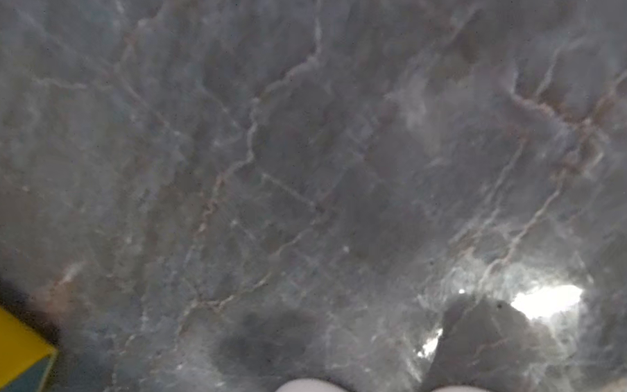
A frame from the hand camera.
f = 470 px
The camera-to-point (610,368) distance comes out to 9 cm.
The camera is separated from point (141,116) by 12 cm.
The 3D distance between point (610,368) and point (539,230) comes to 4 cm.
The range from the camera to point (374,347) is 11 cm.
